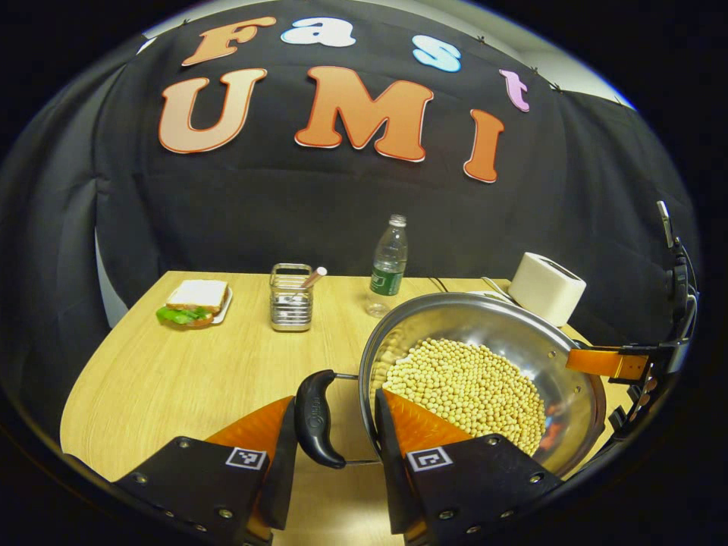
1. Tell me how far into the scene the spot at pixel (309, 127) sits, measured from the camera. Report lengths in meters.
It's about 0.523 m away.
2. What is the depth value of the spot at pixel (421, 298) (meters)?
0.243 m.
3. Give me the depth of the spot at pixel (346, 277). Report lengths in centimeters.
Maybe 67.2 cm.
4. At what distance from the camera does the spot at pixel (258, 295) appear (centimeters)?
50.3 cm.
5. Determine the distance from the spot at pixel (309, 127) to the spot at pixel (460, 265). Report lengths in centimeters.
Somewhere around 73.5 cm.
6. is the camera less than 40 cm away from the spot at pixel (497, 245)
no
